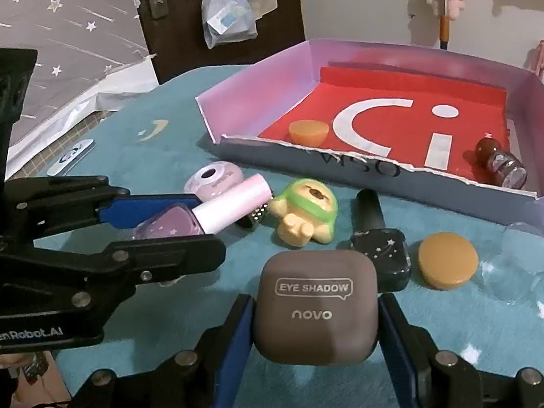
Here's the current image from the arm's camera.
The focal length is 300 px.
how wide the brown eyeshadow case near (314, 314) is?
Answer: 45 mm.
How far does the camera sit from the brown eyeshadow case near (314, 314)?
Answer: 105 mm.
